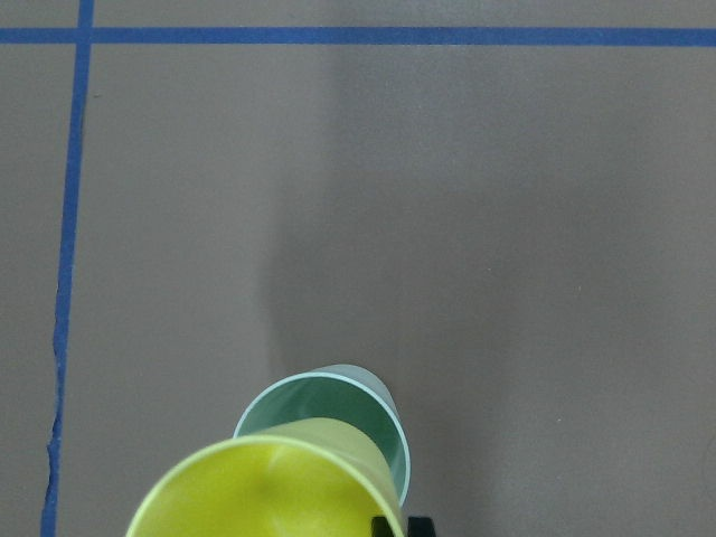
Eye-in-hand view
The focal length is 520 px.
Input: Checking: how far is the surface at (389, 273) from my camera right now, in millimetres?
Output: Approximately 298mm.
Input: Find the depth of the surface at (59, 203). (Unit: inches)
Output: Roughly 12.6in from the viewpoint.
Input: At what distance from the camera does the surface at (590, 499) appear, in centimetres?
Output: Estimated at 28.5cm.
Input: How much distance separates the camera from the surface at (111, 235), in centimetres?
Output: About 31.7cm.
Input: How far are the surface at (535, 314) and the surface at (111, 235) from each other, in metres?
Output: Straight line: 0.256m.
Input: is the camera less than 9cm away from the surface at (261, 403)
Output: nope
